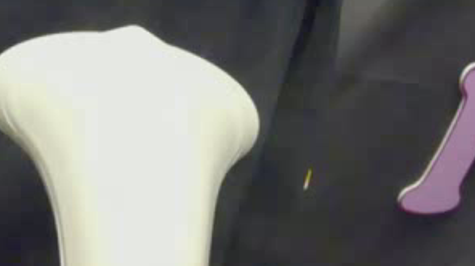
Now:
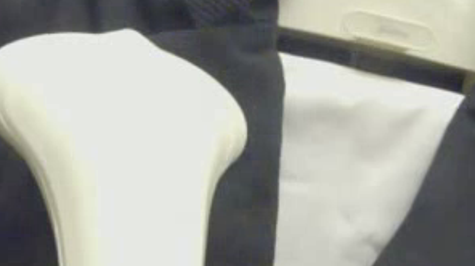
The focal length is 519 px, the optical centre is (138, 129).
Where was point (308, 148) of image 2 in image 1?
out of view
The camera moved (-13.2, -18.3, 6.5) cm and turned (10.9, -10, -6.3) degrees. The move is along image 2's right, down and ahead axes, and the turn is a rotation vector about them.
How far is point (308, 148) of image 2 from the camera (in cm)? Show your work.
Match in image 1: out of view, so can't triangulate
Depth by eye ≈ 21.9 cm
